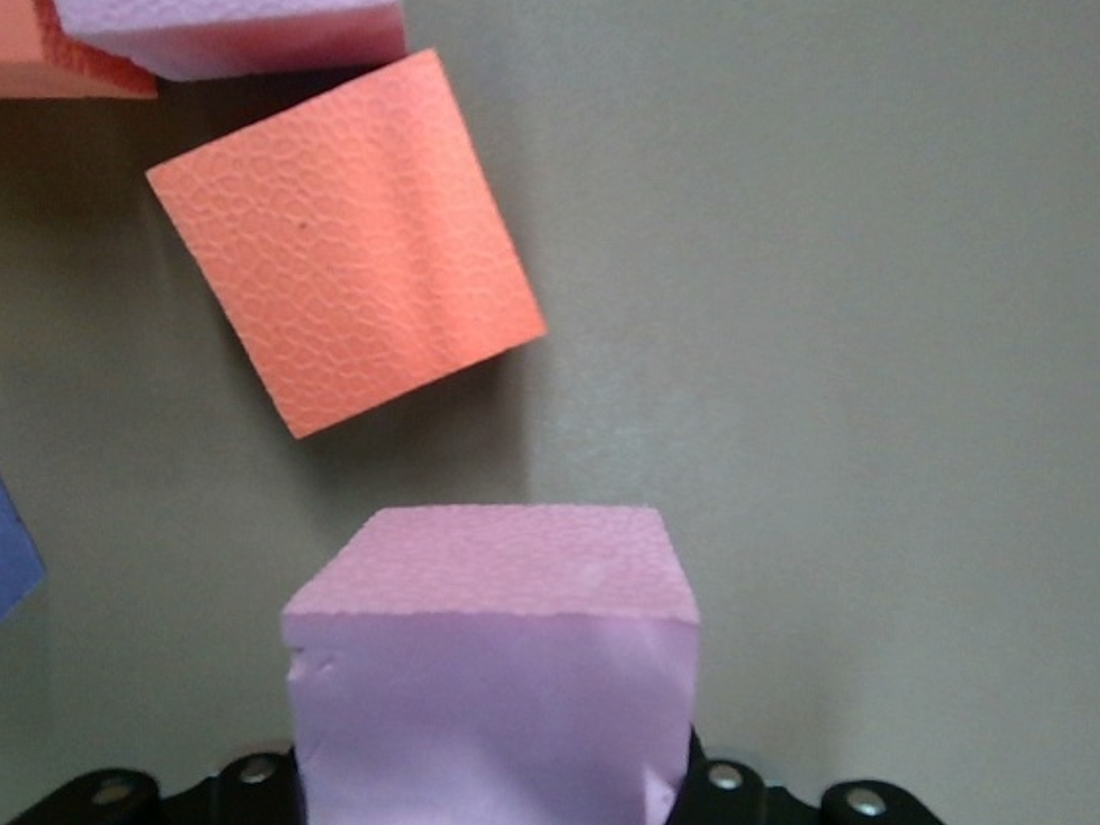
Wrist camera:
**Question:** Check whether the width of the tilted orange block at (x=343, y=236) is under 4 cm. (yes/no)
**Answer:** No

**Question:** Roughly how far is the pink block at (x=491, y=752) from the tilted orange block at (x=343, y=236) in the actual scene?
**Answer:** Approx. 9.9 cm

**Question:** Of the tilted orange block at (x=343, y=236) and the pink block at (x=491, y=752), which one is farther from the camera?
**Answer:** The tilted orange block

